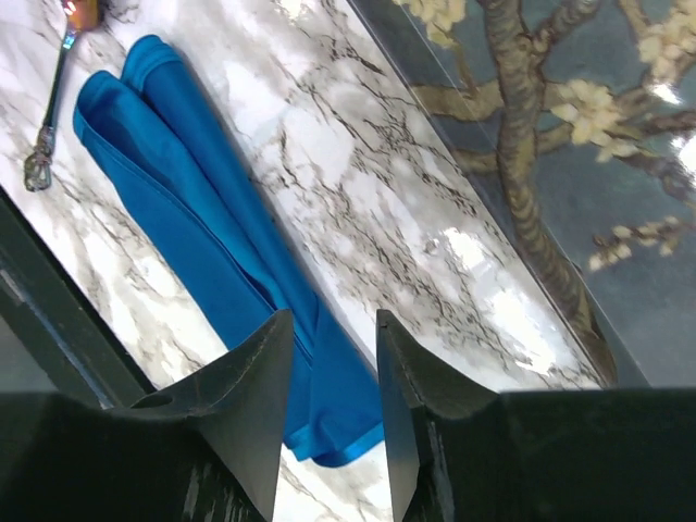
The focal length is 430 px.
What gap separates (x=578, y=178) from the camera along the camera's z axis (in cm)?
16.3

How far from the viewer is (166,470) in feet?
0.175

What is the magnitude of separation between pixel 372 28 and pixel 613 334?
16.1cm

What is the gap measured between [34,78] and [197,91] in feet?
0.483

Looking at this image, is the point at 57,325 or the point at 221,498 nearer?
the point at 221,498

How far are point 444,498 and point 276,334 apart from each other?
72 mm

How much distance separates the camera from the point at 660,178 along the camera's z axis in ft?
0.497

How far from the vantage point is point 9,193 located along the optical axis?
342mm

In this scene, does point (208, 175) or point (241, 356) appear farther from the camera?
point (208, 175)

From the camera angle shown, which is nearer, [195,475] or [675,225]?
[195,475]

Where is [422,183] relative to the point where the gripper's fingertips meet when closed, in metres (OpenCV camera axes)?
(0.039, -0.056, 0.047)

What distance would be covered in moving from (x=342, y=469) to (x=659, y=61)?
28.1 centimetres

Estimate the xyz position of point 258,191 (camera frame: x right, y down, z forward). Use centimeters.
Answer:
(-5.1, -3.9, 23.7)

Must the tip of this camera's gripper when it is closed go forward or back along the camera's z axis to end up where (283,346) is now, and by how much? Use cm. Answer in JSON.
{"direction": "back", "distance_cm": 2.8}

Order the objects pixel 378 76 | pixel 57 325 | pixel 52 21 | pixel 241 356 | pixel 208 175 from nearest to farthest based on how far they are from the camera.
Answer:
pixel 241 356 → pixel 378 76 → pixel 208 175 → pixel 52 21 → pixel 57 325

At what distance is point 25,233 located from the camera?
358 millimetres

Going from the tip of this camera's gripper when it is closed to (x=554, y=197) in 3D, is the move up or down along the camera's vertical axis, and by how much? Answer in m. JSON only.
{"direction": "up", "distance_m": 0.046}

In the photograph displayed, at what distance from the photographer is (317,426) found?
0.248 m

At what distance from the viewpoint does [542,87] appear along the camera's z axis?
157 millimetres

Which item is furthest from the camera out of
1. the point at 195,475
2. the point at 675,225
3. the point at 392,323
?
the point at 675,225

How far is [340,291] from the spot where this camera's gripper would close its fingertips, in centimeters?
8.9

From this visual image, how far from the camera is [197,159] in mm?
225

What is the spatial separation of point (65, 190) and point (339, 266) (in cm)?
22.5

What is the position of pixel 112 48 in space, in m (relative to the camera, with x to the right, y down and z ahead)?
(-0.138, -0.124, 0.243)

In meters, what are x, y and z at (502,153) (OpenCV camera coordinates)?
(0.062, -0.044, 0.172)

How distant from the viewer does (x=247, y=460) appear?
0.080 m

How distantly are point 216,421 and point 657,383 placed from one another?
0.630ft
